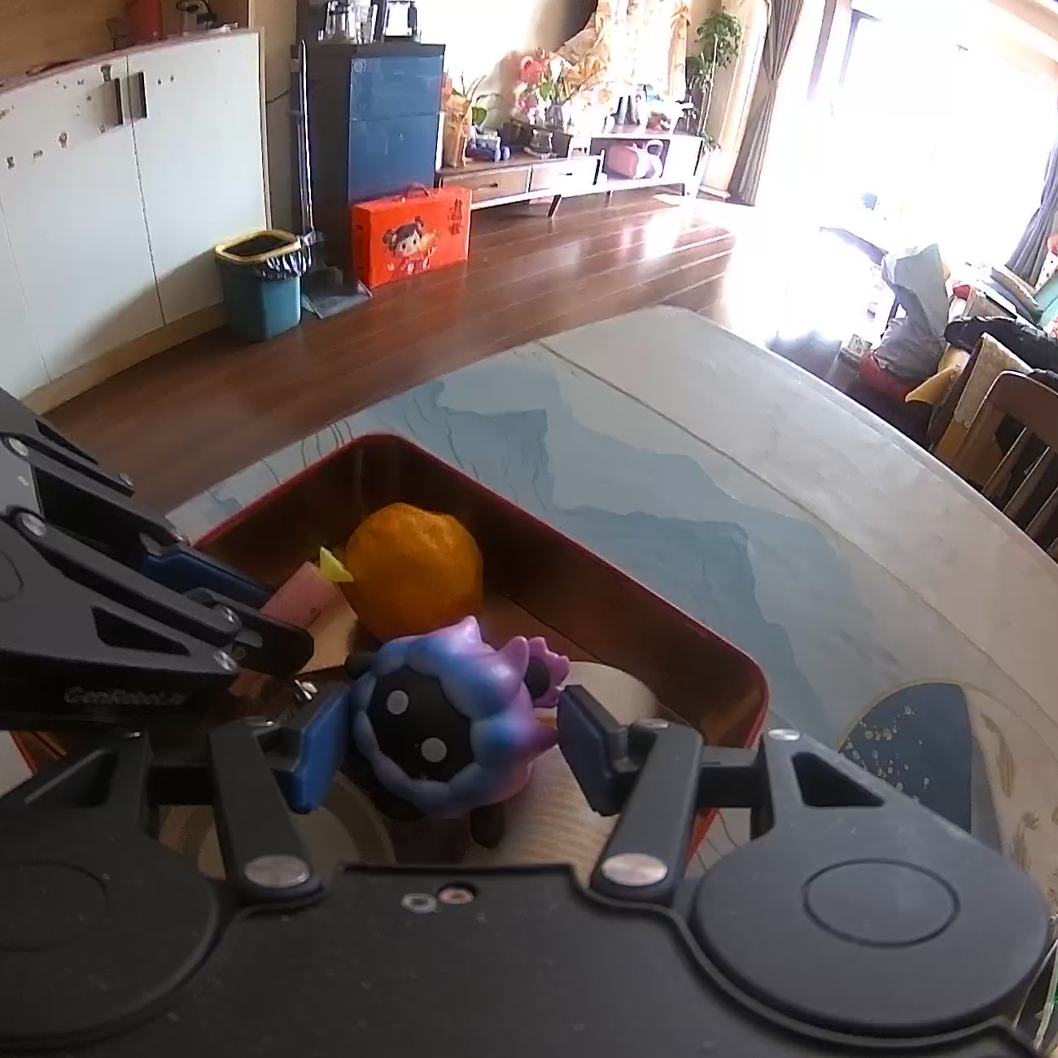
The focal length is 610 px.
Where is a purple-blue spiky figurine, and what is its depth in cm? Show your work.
Location: (450, 732)
Endpoints: (439, 630), (492, 803)
Apparent span = sqrt((492 - 439)^2 + (803 - 630)^2) = 181 px
Physical span: about 4.2 cm
Distance from the camera = focal length * physical span / apparent span = 610 * 4.2 / 181 = 14.2 cm
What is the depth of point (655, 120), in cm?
296.1
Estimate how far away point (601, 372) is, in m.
0.40
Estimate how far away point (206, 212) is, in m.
1.49
